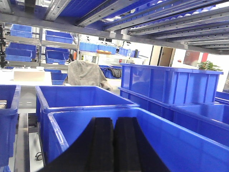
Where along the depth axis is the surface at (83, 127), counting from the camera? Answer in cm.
57.7 cm
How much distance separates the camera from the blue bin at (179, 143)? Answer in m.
0.473 m
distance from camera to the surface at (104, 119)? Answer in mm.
112 mm
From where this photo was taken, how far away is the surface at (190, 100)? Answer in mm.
822 mm
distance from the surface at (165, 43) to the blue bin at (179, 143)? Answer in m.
0.859 m
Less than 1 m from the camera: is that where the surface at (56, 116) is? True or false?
true
